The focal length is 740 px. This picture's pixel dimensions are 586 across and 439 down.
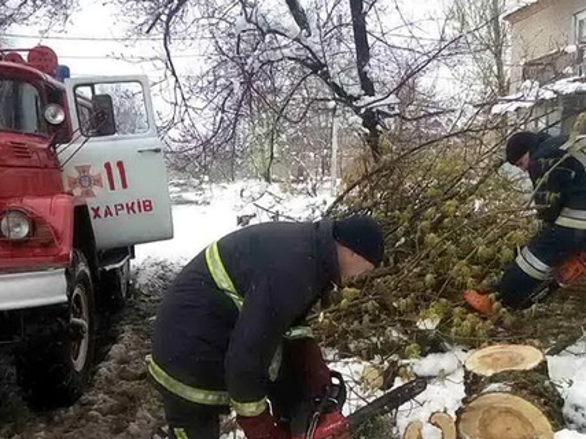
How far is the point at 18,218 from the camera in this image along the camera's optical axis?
4081 mm

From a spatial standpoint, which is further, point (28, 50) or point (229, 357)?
point (28, 50)

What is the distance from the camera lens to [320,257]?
2.59m

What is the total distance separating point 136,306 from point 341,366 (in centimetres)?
368

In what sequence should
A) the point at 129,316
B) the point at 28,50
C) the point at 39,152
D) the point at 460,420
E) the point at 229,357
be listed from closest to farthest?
the point at 229,357
the point at 460,420
the point at 39,152
the point at 28,50
the point at 129,316

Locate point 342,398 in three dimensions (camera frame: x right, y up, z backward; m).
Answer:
(0.21, -0.75, -3.07)

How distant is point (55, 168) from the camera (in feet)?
16.5

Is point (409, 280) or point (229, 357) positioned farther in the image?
point (409, 280)

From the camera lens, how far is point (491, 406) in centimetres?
334

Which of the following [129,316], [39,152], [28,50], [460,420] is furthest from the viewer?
[129,316]

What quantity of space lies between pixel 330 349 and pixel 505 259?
1.31m

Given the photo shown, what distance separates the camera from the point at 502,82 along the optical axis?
7119mm

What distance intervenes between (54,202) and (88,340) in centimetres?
102

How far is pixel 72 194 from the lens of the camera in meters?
5.27

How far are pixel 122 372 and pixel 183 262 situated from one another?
5002 mm

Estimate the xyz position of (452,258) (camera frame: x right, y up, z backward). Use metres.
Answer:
(1.08, -0.27, -4.99)

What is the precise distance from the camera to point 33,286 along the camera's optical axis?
3.83m

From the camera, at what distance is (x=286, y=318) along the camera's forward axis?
2541 mm

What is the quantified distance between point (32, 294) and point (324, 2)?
5.52 meters

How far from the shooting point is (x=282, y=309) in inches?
99.3

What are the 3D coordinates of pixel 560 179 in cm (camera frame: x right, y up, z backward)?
(161, 24, -442)

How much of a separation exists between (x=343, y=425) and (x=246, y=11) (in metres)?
5.93
